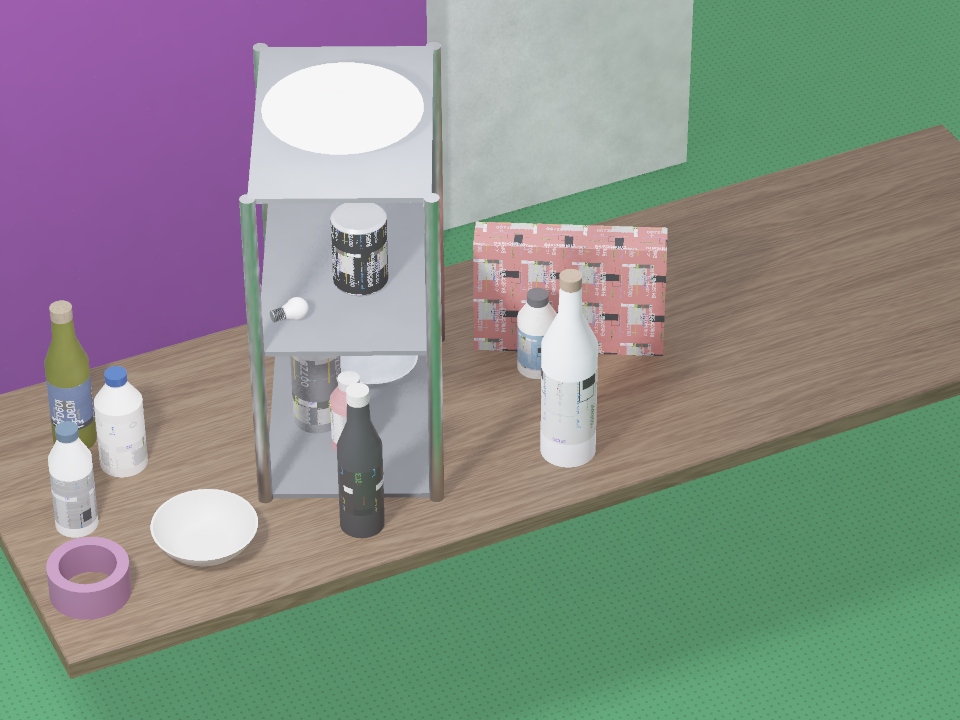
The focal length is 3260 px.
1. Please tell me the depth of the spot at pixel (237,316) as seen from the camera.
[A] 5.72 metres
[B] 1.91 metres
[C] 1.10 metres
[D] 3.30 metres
[A] 5.72 metres
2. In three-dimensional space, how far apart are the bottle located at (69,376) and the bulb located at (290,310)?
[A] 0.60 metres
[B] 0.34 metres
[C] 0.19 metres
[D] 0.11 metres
[B] 0.34 metres
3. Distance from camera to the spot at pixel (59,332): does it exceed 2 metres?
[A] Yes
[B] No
[A] Yes
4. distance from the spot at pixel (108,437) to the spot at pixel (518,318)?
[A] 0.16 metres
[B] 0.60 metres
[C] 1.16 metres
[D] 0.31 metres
[B] 0.60 metres
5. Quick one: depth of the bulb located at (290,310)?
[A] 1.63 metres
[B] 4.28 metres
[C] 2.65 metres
[B] 4.28 metres
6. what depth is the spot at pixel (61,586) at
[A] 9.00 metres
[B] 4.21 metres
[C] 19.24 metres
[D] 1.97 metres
[B] 4.21 metres
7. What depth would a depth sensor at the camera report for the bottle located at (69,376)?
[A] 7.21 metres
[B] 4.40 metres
[B] 4.40 metres
